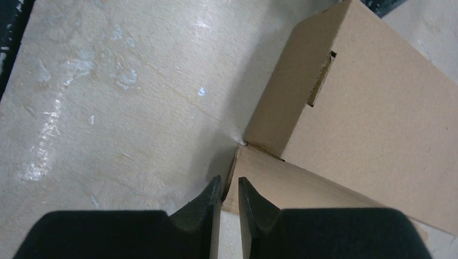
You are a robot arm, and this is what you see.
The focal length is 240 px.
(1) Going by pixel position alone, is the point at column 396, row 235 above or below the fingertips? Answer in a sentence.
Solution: The point at column 396, row 235 appears below the fingertips in the picture.
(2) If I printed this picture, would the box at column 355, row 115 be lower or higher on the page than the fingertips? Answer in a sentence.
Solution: The box at column 355, row 115 is higher in the picture.
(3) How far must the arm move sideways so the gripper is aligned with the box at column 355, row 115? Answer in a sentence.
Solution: Laterally, the box at column 355, row 115 lies away from the gripper tips by 71mm right.
